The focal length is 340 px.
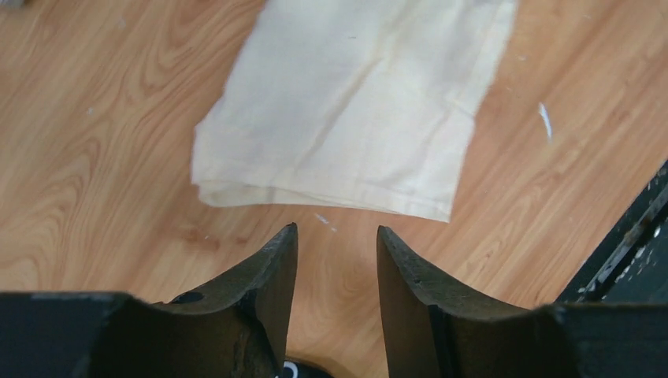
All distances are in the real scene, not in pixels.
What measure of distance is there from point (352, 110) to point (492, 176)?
12.5 cm

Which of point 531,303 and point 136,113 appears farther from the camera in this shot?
point 531,303

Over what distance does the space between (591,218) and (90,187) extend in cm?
40.1

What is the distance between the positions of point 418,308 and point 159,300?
10.01 inches

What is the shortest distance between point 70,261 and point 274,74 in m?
0.207

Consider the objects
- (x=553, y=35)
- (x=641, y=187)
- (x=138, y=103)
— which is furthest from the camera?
(x=641, y=187)

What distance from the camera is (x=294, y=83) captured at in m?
0.248

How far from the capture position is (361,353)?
0.287 meters

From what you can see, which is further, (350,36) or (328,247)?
(328,247)

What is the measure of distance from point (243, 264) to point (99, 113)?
0.706ft

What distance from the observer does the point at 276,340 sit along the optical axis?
0.318 ft

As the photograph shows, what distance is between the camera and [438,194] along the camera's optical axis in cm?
27.2

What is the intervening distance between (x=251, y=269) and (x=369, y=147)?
0.182 meters

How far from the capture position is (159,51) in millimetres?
237

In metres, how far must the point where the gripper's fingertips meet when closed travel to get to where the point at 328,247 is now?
0.124

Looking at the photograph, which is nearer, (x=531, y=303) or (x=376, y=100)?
(x=376, y=100)

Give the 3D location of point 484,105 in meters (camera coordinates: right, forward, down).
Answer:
(0.113, 0.265, -0.068)

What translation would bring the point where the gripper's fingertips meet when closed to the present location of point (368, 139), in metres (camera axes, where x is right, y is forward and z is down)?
(0.023, 0.111, -0.057)

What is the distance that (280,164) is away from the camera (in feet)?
0.842

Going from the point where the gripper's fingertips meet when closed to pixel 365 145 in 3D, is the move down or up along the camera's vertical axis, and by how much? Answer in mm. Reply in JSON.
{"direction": "up", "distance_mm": 53}

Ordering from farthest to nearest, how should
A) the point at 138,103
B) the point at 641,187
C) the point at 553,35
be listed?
the point at 641,187
the point at 553,35
the point at 138,103

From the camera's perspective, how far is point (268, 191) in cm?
25.9

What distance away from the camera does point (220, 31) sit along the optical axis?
0.783 feet

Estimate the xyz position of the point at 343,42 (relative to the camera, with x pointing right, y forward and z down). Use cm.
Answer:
(0.2, 24.7, -10.9)

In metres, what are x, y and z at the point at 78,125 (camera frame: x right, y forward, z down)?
(-0.186, 0.239, -0.047)

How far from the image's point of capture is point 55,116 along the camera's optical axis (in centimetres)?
23.7

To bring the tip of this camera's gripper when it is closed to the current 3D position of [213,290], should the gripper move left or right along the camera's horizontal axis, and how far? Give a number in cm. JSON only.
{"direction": "left", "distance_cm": 2.8}
